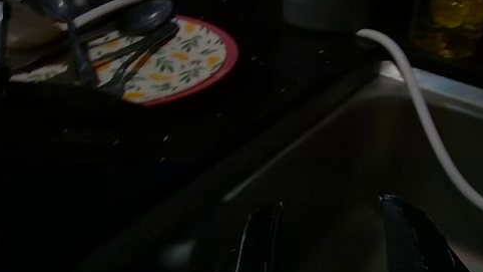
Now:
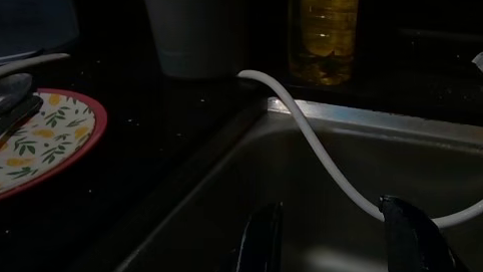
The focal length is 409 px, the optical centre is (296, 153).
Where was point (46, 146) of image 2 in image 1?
[183, 67]
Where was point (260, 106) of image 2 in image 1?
[372, 69]
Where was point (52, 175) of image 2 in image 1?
[189, 94]
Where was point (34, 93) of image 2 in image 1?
[173, 19]
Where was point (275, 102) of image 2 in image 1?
[389, 67]
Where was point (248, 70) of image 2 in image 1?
[368, 30]
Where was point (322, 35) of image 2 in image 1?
[454, 4]
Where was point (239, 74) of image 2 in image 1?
[359, 33]
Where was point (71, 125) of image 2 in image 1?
[204, 53]
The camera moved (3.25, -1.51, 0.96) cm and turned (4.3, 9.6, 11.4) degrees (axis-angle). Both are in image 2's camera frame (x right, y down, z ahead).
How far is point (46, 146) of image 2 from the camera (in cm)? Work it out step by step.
Match in image 1: (183, 67)
Lens distortion: small
Corrected for the turn = (183, 67) rotated by (-4.3, -9.6, -11.4) degrees = (94, 126)
Parallax in x = 94 - 46 = 48 px
Pixels from centre = 94 - 296 = -202 px
Depth = (focal length * move right - pixels from centre * move ahead) / parallax = (409 * 3.25 - (-202) * 0.96) / 48 = (1329.25 - (-193.92)) / 48 = 1523.17 / 48 = 31.7 cm
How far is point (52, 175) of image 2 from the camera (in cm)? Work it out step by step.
Match in image 1: (189, 94)
Lens distortion: small
Corrected for the turn = (189, 94) rotated by (-4.3, -9.6, -11.4) degrees = (106, 153)
Parallax in x = 106 - 52 = 54 px
Pixels from centre = 106 - 296 = -190 px
Depth = (focal length * move right - pixels from centre * move ahead) / parallax = (409 * 3.25 - (-190) * 0.96) / 54 = (1329.25 - (-182.4)) / 54 = 1511.65 / 54 = 28.0 cm
